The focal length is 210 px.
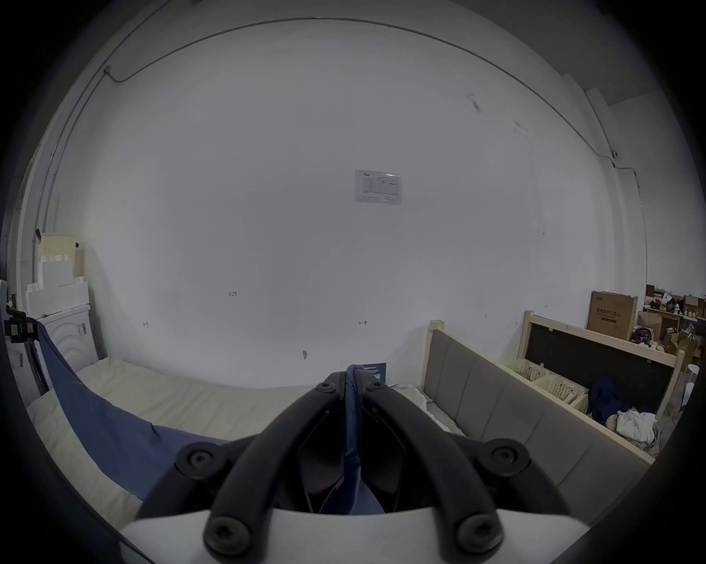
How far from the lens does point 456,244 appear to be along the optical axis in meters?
0.993

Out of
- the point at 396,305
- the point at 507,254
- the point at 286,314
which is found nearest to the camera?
the point at 286,314

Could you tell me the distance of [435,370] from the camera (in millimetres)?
817

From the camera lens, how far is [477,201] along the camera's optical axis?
993 mm

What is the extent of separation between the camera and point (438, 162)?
3.098 ft

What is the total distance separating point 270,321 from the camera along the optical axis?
0.894 m

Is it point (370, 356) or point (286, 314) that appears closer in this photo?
point (286, 314)

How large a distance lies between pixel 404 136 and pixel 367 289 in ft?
2.744

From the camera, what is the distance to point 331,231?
902 millimetres

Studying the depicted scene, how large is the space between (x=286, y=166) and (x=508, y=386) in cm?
117.6

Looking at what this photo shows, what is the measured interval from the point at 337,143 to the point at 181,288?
41.32 inches

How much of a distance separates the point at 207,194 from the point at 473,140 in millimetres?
1537

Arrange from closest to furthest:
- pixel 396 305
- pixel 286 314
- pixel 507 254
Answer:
1. pixel 286 314
2. pixel 396 305
3. pixel 507 254

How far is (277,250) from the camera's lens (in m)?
0.875

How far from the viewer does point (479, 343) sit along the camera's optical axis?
42.06 inches

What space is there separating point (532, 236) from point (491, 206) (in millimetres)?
456

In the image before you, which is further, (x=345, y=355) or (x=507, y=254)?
(x=507, y=254)

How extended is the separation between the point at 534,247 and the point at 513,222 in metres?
0.287

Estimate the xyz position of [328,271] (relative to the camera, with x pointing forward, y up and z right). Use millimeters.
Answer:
(915, 49, -111)

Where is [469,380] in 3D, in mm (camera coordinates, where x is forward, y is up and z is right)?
(577, -326, 386)

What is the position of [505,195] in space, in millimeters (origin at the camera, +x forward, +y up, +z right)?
(1021, 551, 967)

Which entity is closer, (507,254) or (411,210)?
(411,210)

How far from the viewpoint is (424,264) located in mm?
976
